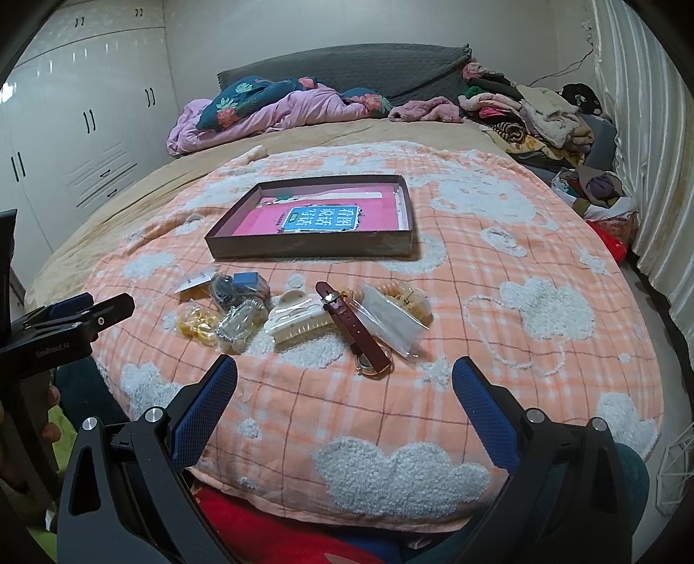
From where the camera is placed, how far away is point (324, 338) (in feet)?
0.888

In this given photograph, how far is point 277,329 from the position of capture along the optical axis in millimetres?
255

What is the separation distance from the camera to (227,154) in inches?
42.49

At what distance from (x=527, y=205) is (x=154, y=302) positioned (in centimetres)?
68.9

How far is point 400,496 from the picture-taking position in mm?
166

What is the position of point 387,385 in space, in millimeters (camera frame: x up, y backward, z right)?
(-88, -221, 38)

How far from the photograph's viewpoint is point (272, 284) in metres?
0.325

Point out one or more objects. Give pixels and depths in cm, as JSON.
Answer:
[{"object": "small blue box", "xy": [247, 281], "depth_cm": 27.8}, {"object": "brown-strap watch", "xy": [356, 332], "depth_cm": 23.0}, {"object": "shallow brown box", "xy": [312, 250], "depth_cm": 35.0}]

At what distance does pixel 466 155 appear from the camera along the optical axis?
69.6 centimetres

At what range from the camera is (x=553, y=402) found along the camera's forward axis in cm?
18.0

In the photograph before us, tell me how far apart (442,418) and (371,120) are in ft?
5.125

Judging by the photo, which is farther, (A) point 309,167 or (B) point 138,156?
(B) point 138,156

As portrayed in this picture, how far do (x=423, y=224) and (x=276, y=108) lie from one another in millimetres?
1439

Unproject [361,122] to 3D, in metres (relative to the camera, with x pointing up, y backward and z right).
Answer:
(0.910, -1.292, 0.099)

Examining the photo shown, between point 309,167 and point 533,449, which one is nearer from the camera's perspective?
point 533,449

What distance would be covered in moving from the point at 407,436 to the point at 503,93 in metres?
1.971

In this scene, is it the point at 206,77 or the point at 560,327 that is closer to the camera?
the point at 560,327

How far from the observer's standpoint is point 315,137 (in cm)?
105.8
